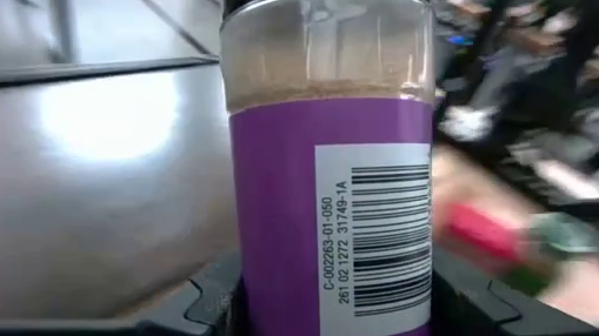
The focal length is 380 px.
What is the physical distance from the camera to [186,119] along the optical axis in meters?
0.50

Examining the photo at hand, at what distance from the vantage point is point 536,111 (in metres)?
0.52

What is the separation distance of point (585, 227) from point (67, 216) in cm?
64.7

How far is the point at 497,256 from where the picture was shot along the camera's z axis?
327 mm

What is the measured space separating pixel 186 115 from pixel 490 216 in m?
0.38

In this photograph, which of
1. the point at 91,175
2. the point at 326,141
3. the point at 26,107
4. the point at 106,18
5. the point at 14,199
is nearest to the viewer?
the point at 326,141

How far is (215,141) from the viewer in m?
0.47

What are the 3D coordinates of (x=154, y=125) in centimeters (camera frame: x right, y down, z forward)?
(-18.0, -5.3, 46.9)

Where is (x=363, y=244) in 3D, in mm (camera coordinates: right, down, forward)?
(11, 13, 66)

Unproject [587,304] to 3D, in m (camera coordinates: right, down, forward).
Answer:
(0.322, 0.153, 0.426)

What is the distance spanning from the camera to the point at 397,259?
6.8 cm

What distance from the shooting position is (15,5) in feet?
7.91

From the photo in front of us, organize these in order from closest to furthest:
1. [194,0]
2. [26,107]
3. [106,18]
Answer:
[26,107] < [106,18] < [194,0]

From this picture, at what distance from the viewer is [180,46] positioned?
2.54 m

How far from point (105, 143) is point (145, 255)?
0.16 meters

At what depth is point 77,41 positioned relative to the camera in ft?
7.27

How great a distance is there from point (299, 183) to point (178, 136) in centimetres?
42.6

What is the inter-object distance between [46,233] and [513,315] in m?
0.35

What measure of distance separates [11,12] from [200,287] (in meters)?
3.03

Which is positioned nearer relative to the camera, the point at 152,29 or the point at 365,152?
the point at 365,152

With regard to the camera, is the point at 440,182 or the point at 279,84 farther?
the point at 440,182

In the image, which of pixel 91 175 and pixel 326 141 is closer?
pixel 326 141

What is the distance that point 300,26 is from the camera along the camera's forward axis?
0.216ft
